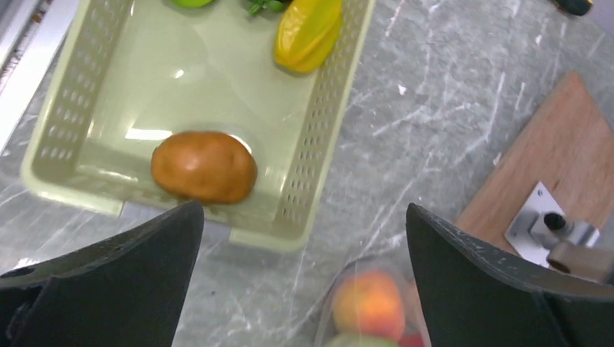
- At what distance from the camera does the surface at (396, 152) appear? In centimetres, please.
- It's roughly 42.8cm from the lens.
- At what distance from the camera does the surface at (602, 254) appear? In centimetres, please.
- It's roughly 38.2cm from the lens.
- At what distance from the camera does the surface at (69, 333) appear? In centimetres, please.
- It's roughly 7.1cm from the lens.
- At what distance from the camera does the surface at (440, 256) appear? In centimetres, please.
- It's roughly 10.5cm from the lens.
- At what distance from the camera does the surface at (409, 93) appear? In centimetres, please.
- It's roughly 43.2cm from the lens.
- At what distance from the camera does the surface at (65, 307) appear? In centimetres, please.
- It's roughly 7.0cm from the lens.
